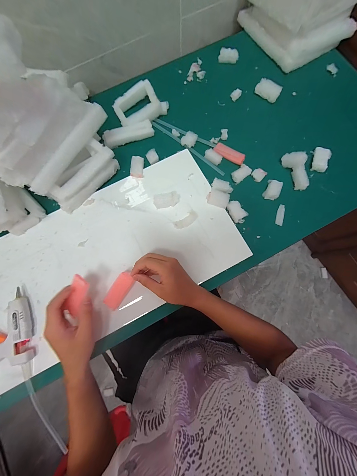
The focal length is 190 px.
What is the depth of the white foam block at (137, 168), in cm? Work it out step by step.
Endpoints: (137, 155), (136, 178)
Actual span ≈ 5.3 cm
Apparent span = √((137 - 136)² + (178 - 155)²) = 23 px
Depth = focal length · actual span / apparent span = 190 · 5.3 / 23 = 43.8 cm
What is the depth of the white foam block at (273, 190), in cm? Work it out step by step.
Endpoints: (276, 180), (268, 200)
Actual span ≈ 4.9 cm
Apparent span = √((276 - 268)² + (200 - 180)²) = 22 px
Depth = focal length · actual span / apparent span = 190 · 4.9 / 22 = 42.3 cm
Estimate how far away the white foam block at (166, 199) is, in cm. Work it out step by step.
Endpoints: (153, 203), (179, 197)
Actual span ≈ 6.2 cm
Apparent span = √((179 - 153)² + (203 - 197)²) = 27 px
Depth = focal length · actual span / apparent span = 190 · 6.2 / 27 = 43.6 cm
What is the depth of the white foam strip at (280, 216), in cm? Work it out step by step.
Endpoints: (282, 204), (278, 225)
Actual span ≈ 4.9 cm
Apparent span = √((282 - 278)² + (225 - 204)²) = 21 px
Depth = focal length · actual span / apparent span = 190 · 4.9 / 21 = 44.3 cm
